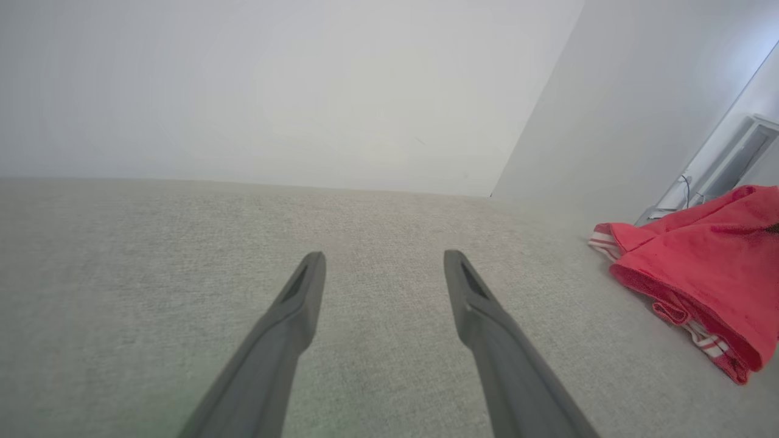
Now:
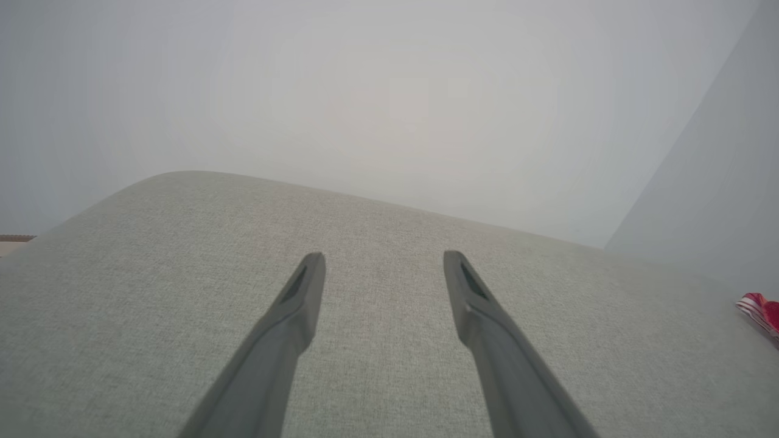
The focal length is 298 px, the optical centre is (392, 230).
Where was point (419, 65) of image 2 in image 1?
out of view
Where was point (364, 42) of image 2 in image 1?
out of view
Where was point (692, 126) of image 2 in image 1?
[568, 43]
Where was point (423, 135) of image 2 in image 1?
[246, 64]
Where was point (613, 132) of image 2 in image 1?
[493, 51]
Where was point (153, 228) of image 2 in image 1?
out of view
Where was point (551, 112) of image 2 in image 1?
[421, 24]
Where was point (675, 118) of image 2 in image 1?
[553, 32]
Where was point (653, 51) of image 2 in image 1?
out of view
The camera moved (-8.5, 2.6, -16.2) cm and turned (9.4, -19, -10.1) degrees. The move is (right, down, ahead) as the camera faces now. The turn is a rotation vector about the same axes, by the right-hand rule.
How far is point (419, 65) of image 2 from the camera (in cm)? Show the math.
Match in image 1: out of view, so can't triangulate
Depth ≈ 57.3 cm
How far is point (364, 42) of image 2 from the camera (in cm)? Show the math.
Match in image 1: out of view, so can't triangulate
Depth ≈ 55.2 cm
